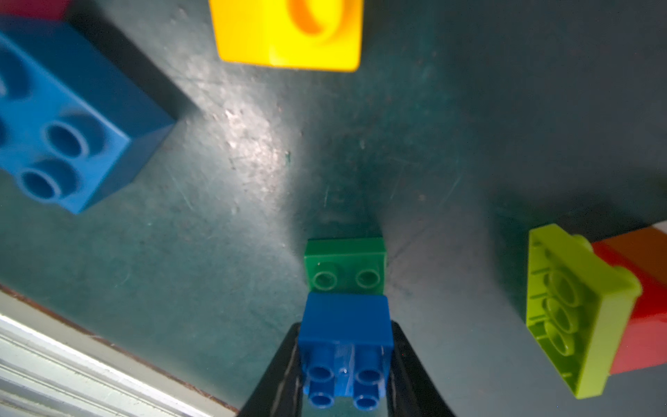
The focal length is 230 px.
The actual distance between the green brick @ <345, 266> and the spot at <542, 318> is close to 10.4 centimeters.
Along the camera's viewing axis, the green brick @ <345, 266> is 8.9 centimeters out.
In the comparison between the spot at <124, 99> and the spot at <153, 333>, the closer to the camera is the spot at <124, 99>.
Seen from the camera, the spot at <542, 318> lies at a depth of 11.3 centimeters.
